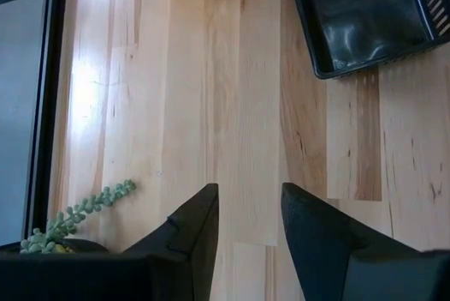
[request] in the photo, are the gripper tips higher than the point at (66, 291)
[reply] yes
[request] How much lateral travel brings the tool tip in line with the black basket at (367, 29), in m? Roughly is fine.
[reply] 0.12 m to the right
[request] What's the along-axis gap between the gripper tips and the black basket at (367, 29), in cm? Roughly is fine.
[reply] 18 cm
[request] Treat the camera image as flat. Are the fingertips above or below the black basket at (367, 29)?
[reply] below
